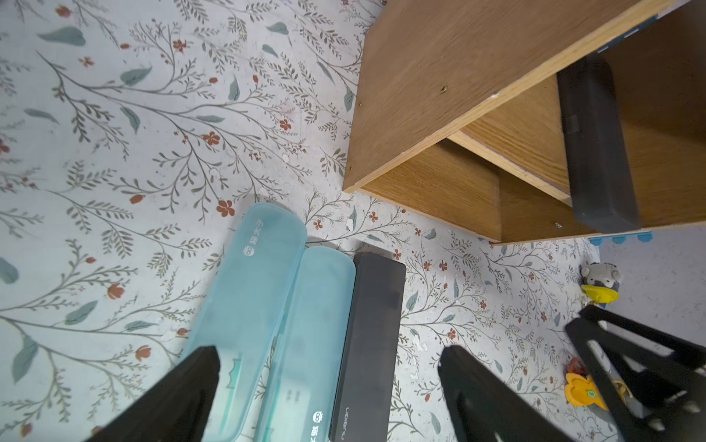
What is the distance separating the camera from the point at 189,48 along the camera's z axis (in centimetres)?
28.0

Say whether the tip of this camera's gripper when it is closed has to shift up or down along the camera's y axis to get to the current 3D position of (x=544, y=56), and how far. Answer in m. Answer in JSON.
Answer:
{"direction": "up", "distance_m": 0.133}

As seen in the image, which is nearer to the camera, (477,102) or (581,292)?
(477,102)

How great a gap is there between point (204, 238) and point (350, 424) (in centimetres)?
24.0

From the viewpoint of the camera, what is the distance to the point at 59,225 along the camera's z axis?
20.9cm

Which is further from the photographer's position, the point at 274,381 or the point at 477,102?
the point at 274,381

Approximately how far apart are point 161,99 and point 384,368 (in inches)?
14.53

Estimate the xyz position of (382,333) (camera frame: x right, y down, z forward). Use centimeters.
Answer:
(5.4, 12.7, 29.1)

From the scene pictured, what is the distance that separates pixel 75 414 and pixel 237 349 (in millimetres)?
122

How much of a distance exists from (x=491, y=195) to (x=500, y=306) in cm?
18.4

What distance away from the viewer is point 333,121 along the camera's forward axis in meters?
0.35

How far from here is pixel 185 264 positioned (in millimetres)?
243

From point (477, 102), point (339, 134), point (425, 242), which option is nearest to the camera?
point (477, 102)

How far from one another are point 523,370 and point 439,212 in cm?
30.2

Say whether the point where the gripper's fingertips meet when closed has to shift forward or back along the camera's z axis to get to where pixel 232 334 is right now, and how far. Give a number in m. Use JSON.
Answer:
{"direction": "forward", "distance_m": 0.147}

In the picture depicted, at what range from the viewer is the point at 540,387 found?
435 millimetres

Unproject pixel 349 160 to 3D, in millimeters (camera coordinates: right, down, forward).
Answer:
(18, -76, 344)

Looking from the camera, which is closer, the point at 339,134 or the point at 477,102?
the point at 477,102

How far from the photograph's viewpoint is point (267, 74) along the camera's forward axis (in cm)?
31.8

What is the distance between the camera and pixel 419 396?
1.067 feet

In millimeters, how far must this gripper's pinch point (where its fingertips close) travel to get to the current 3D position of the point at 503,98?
175

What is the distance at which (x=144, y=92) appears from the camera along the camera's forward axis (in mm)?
253

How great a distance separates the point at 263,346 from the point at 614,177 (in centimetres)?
38.0

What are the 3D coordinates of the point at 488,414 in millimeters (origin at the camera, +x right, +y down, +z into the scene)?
(44, 52, 70)

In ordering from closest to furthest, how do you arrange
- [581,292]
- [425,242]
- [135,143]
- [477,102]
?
[477,102] < [135,143] < [425,242] < [581,292]

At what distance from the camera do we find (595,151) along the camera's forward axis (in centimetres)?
24.3

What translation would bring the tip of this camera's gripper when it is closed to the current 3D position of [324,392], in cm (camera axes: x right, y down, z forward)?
(-1.2, 12.7, 17.4)
